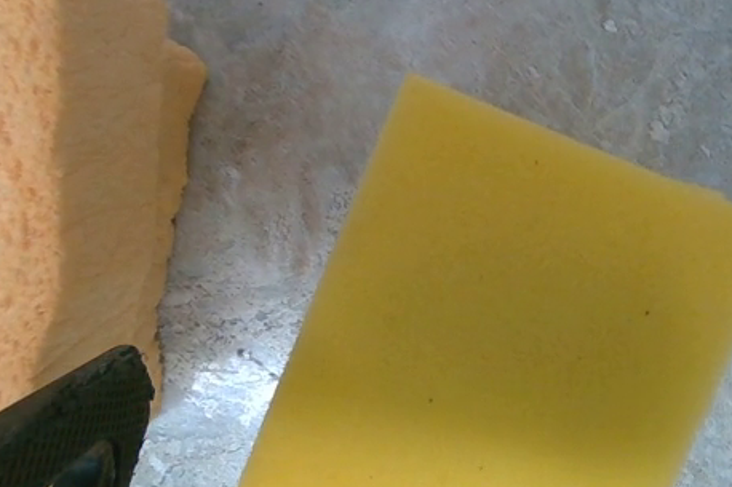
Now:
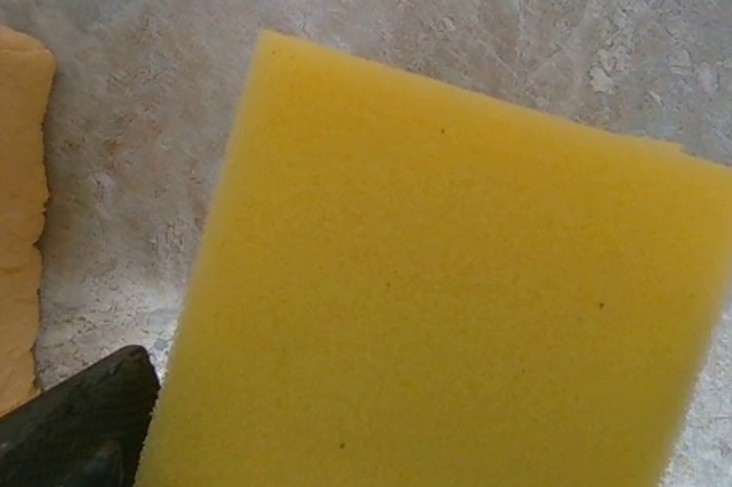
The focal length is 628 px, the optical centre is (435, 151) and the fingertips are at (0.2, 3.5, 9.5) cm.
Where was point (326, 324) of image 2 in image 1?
[429, 303]
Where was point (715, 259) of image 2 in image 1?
out of view
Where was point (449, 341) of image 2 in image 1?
[527, 323]
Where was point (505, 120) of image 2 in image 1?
[586, 160]
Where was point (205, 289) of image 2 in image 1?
[339, 266]
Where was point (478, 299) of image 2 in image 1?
[549, 296]
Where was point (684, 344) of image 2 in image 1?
[710, 355]
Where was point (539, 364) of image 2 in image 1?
[592, 354]
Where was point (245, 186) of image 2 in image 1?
[384, 189]
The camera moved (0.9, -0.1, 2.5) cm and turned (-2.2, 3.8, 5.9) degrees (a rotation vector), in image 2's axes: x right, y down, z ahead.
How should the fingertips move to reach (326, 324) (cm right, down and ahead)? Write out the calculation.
In image 1: (429, 303)
Lens distortion: small
Corrected for the turn = (429, 303) rotated by (2.2, -3.8, -5.9) degrees = (402, 280)
Disparity in x = 402 - 326 = 76 px
Pixels from centre = 402 - 435 = -33 px
Depth = (focal length * move right - pixels from centre * move ahead) / disparity = (628 * 0.9 - (-33) * 2.5) / 76 = (565.2 - (-82.5)) / 76 = 647.7 / 76 = 8.5 cm
Right of the camera = (x - centre x) * depth / focal length = (326 - 435) * 8.5 / 628 = -1.5 cm
Down from the camera = (y - centre y) * depth / focal length = (324 - 151) * 8.5 / 628 = 2.3 cm
From the fingertips = (right, down, depth) - fingertips = (-1.5, 2.3, 8.5) - (0.2, 3.5, 9.5) = (-1.7, -1.2, -1.0) cm
Is that point where the fingertips would close? maybe
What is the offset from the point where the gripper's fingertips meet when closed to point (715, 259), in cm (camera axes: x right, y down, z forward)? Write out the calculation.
In image 1: out of view, so can't triangulate
Depth ≈ 7.9 cm
Right of the camera = (x - centre x) * depth / focal length = (715 - 435) * 7.9 / 628 = 3.5 cm
Down from the camera = (y - centre y) * depth / focal length = (259 - 151) * 7.9 / 628 = 1.4 cm
From the fingertips = (right, down, depth) - fingertips = (3.5, 1.4, 7.9) - (0.2, 3.5, 9.5) = (3.3, -2.1, -1.6) cm
Is that point where the fingertips would close? no
